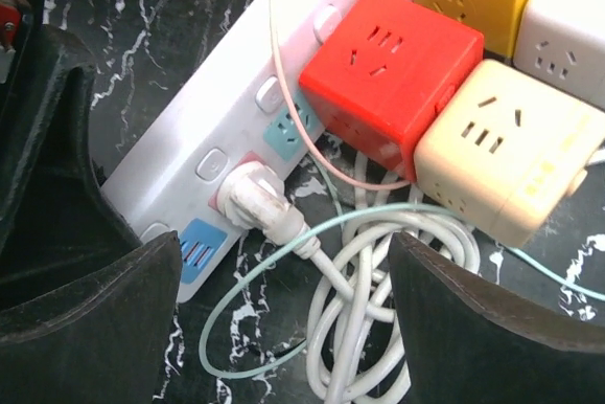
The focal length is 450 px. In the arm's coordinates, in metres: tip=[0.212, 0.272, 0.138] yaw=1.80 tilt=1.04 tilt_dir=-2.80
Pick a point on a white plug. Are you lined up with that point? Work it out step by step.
White plug: at (256, 206)
Going straight down, the gripper lands at: (315, 247)
Error right in the picture ≈ -0.023 m
Error up in the picture ≈ 0.018 m
Picture right, in the arm's axes = (cos(yaw), sin(yaw)) = (cos(1.80), sin(1.80)) = (-0.227, 0.974)
Picture up, in the arm's axes = (-sin(yaw), cos(yaw)) = (-0.974, -0.227)
Move = error right × picture right + error up × picture up = -0.023 × (-0.227, 0.974) + 0.018 × (-0.974, -0.227) = (-0.012, -0.026) m
Target = tip + move = (0.212, 0.272) + (-0.012, -0.026) = (0.200, 0.246) m
Distance to move = √((-0.012)² + (-0.026)²) = 0.029 m
Lined up (within 0.02 m)? 0.029 ≥ 0.02, so no
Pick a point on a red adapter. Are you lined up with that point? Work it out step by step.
Red adapter: at (385, 72)
Going straight down, the gripper lands at: (315, 247)
Error right in the picture ≈ 0.036 m
Error up in the picture ≈ 0.071 m
Picture right, in the arm's axes = (cos(yaw), sin(yaw)) = (cos(1.80), sin(1.80)) = (-0.227, 0.974)
Picture up, in the arm's axes = (-sin(yaw), cos(yaw)) = (-0.974, -0.227)
Move = error right × picture right + error up × picture up = 0.036 × (-0.227, 0.974) + 0.071 × (-0.974, -0.227) = (-0.077, 0.019) m
Target = tip + move = (0.212, 0.272) + (-0.077, 0.019) = (0.135, 0.291) m
Distance to move = √((-0.077)² + 0.019²) = 0.079 m
Lined up (within 0.02 m)? 0.079 ≥ 0.02, so no
